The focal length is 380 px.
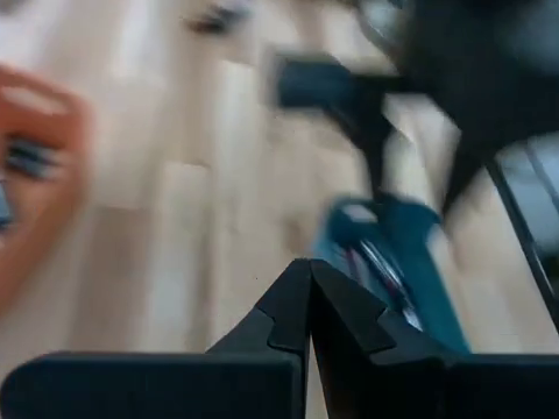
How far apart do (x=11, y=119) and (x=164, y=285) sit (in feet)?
0.520

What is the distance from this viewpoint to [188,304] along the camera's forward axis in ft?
0.838

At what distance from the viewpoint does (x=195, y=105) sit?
35.3 centimetres

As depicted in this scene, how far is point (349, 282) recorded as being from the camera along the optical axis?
0.089 m

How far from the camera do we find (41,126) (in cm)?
26.2

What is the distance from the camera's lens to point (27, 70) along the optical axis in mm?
315

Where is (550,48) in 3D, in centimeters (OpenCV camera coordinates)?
(8.8, -5.2, 12.1)

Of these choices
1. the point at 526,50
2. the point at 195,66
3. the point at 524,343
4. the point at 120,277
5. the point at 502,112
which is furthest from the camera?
the point at 195,66

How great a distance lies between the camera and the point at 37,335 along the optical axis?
0.219m

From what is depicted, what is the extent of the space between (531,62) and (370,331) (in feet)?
0.373

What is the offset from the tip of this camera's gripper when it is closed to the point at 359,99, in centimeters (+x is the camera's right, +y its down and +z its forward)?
(2.9, -7.3, 7.3)

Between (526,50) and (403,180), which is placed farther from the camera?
(403,180)

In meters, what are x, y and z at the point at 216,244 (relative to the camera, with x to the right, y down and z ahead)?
(-0.048, 0.027, 0.285)

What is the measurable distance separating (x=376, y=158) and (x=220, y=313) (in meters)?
0.147

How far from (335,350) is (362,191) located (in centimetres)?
29.7

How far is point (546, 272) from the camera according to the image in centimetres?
36.3

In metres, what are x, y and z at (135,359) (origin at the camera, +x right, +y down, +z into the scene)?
(-0.013, 0.014, 0.035)

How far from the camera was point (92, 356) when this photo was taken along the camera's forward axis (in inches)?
1.36

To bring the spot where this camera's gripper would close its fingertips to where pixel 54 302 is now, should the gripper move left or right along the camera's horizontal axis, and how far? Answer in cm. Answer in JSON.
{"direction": "left", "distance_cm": 14.9}

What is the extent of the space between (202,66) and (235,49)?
5.4 centimetres

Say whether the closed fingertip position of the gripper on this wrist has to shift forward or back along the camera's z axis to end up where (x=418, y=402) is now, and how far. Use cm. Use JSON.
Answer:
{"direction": "back", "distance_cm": 6.6}

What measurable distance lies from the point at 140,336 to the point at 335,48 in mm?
404

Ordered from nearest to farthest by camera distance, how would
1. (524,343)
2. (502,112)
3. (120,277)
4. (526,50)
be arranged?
(526,50), (502,112), (120,277), (524,343)

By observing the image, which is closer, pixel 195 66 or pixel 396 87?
pixel 396 87

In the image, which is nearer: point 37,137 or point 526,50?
point 526,50

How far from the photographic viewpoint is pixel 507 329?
32.7 cm

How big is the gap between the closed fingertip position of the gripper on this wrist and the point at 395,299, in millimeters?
182
